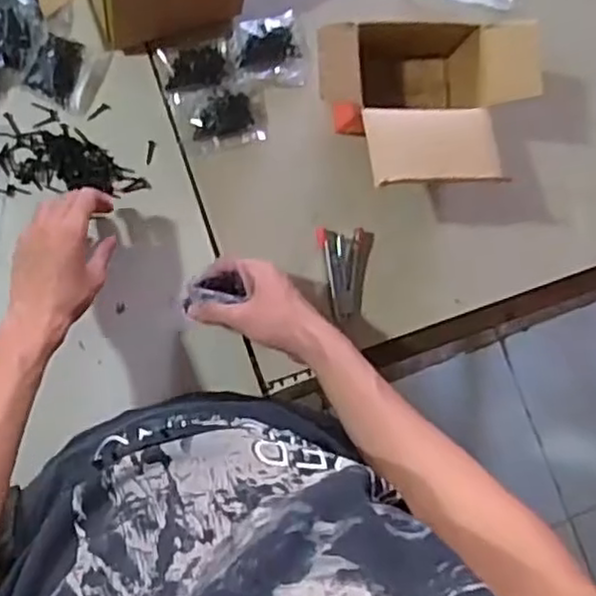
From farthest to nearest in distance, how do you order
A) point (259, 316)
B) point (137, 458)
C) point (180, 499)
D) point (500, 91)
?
1. point (500, 91)
2. point (259, 316)
3. point (137, 458)
4. point (180, 499)

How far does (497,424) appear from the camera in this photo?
160.3cm

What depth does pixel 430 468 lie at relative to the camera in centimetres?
47.9

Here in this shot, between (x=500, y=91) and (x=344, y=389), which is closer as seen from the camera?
(x=344, y=389)

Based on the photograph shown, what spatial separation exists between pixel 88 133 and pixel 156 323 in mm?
199

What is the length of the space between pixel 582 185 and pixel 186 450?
56.1 centimetres

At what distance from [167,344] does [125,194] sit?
0.154m

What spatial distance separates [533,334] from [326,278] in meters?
0.985

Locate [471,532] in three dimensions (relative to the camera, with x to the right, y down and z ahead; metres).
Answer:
(0.100, 0.138, 0.440)

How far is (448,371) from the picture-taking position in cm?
156.5

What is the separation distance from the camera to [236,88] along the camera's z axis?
0.699 m

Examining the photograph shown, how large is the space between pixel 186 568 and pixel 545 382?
138.6 cm

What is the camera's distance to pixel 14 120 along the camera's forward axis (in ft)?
2.124

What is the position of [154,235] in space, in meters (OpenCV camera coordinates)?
(-0.142, -0.062, 0.676)

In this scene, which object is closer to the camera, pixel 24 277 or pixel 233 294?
pixel 24 277

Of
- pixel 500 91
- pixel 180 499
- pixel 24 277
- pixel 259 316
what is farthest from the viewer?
pixel 500 91

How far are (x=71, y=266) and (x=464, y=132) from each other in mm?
361

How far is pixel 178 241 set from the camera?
681mm

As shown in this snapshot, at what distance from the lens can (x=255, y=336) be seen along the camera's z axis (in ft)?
1.968

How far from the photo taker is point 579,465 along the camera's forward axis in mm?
1603

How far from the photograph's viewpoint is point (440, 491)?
0.466 m

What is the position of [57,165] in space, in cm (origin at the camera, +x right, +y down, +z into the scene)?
(-23.4, -12.9, 65.1)
